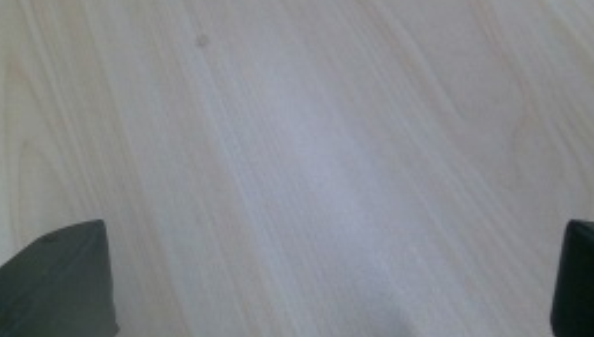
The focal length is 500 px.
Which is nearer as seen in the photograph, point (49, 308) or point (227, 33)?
point (49, 308)

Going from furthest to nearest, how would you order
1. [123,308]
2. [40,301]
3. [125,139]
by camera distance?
[125,139] → [123,308] → [40,301]

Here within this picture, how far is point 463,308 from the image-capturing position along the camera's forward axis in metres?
0.164

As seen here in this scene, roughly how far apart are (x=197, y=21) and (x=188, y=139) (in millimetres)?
57

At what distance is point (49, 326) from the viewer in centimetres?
7.1

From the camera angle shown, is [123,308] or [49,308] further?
[123,308]

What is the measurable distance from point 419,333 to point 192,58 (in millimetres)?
139

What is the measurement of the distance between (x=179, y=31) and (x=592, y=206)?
0.574ft

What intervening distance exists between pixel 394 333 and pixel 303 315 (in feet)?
0.099

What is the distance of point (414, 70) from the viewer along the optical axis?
0.671 feet

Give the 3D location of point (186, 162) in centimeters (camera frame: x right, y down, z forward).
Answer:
(-4.2, -0.2, 19.1)

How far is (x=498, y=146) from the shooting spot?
0.189 metres

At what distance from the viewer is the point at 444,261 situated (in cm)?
17.1

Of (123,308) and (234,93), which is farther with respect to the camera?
(234,93)

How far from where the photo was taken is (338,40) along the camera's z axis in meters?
0.212

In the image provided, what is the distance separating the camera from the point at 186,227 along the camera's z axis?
0.179 m

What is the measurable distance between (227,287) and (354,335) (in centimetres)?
4.6

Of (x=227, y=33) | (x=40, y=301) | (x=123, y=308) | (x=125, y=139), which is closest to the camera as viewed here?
(x=40, y=301)

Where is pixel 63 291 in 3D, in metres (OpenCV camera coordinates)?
(-0.036, 0.019, 0.076)

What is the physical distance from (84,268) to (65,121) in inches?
5.32

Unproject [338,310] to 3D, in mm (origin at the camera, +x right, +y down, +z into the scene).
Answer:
(14, 48, 165)

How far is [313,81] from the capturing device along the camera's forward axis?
0.204m

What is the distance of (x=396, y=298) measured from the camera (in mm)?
166
